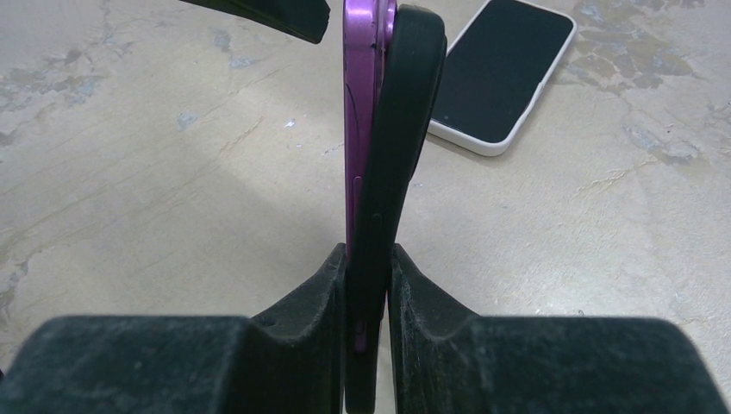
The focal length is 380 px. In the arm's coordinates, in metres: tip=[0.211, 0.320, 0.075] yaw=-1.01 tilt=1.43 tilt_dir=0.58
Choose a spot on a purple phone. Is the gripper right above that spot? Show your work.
Purple phone: pixel (362, 129)
Spot straight below the gripper: (368, 251)
Offset right in the picture ≈ 0.006 m
Offset up in the picture ≈ 0.000 m
Picture right, in the arm's axes = (cos(yaw), sin(yaw)) = (cos(-1.01), sin(-1.01)) = (0.532, -0.847)
Picture up, in the arm's axes = (-sin(yaw), cos(yaw)) = (0.847, 0.532)
Move = offset right × picture right + offset up × picture up = 0.006 × (0.532, -0.847) + 0.000 × (0.847, 0.532) = (0.003, -0.005) m
Target = tip + move = (0.211, 0.320) + (0.003, -0.005) = (0.214, 0.315) m
Distance to move = √(0.003² + (-0.005)²) = 0.006 m
Lined up (within 0.02 m)? 0.006 < 0.02, so yes
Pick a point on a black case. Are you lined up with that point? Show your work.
Black case: pixel (412, 129)
Spot straight below the gripper: (368, 251)
Offset right in the picture ≈ 0.018 m
Offset up in the picture ≈ -0.003 m
Picture right, in the arm's axes = (cos(yaw), sin(yaw)) = (cos(-1.01), sin(-1.01)) = (0.532, -0.847)
Picture up, in the arm's axes = (-sin(yaw), cos(yaw)) = (0.847, 0.532)
Move = offset right × picture right + offset up × picture up = 0.018 × (0.532, -0.847) + (-0.003) × (0.847, 0.532) = (0.007, -0.017) m
Target = tip + move = (0.211, 0.320) + (0.007, -0.017) = (0.218, 0.303) m
Distance to move = √(0.007² + (-0.017)²) = 0.018 m
Lined up (within 0.02 m)? 0.018 < 0.02, so yes
